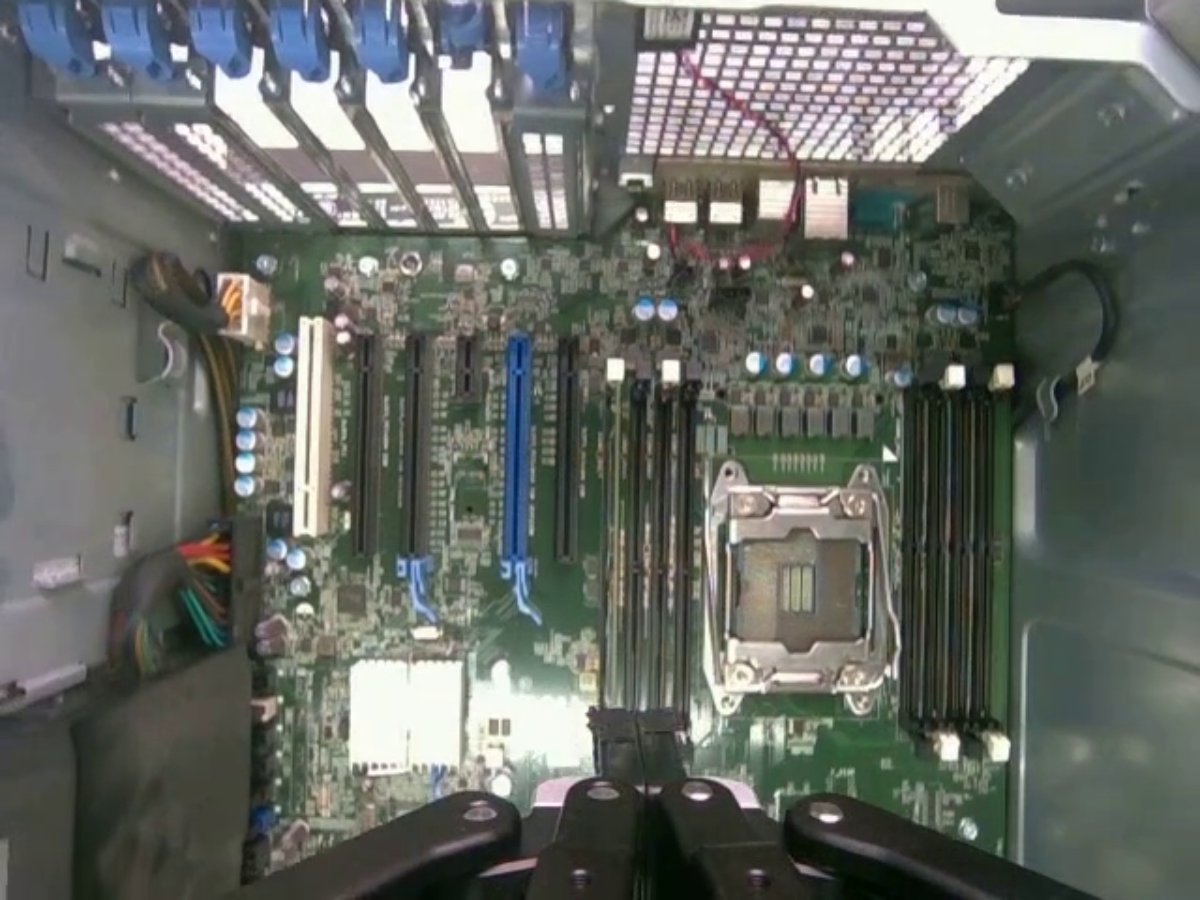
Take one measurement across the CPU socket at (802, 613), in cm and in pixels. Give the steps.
Real size ≈ 8.3 cm
Endpoints: (802, 486), (802, 690)
Apparent size = 690 - 486 = 204 px
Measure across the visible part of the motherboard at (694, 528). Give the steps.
Real size ≈ 30.6 cm
Endpoints: (269, 538), (1008, 522)
Apparent size = √((1008 - 269)² + (538 - 522)²) = 739 px
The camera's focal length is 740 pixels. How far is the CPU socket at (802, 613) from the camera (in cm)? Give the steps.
Distance from the camera = focal length × real size / apparent size = 740 × 8.3 / 204 = 30.1 cm
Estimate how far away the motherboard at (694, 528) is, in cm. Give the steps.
Distance from the camera = focal length × real size / apparent size = 740 × 30.6 / 739 = 30.6 cm
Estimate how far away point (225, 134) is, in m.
0.215
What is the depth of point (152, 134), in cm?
21.4
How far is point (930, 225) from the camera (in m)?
0.293
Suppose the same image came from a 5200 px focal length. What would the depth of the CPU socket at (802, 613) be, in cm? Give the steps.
Distance from the camera = focal length × real size / apparent size = 5200 × 8.3 / 204 = 211.6 cm
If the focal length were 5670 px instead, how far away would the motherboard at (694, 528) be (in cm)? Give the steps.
Distance from the camera = focal length × real size / apparent size = 5670 × 30.6 / 739 = 234.8 cm
